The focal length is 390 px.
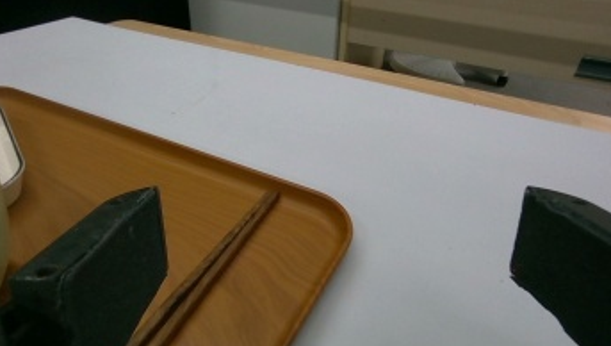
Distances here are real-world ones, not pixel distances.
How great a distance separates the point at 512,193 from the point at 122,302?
26.5 centimetres

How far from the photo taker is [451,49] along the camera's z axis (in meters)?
1.318

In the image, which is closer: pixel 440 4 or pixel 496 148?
pixel 496 148

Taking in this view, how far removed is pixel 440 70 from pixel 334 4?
0.680 m

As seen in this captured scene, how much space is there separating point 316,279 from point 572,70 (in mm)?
1321

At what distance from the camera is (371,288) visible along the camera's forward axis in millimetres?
199

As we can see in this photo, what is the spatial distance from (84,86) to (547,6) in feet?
4.084

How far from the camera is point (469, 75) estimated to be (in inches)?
75.78

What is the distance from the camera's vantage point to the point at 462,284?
20.3cm

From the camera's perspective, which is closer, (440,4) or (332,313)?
(332,313)

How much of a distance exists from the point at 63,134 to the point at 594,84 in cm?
139.1

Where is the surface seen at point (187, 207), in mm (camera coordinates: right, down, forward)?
(-73, 22, 241)

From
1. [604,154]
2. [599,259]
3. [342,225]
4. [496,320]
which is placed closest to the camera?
[599,259]

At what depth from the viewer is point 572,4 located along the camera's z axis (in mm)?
1091

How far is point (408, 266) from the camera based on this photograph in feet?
0.694

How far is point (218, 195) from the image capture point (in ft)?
0.831

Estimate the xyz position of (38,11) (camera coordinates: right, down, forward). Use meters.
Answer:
(-0.727, -0.439, 1.047)

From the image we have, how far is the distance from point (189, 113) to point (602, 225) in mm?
329

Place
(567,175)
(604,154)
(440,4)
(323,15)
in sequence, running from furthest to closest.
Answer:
(323,15) > (440,4) > (604,154) > (567,175)

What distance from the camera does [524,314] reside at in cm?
18.9

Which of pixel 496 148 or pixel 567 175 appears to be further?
pixel 496 148

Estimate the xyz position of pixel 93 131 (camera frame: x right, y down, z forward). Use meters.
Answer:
(-0.173, -0.034, 0.314)

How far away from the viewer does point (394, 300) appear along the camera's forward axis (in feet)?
0.634
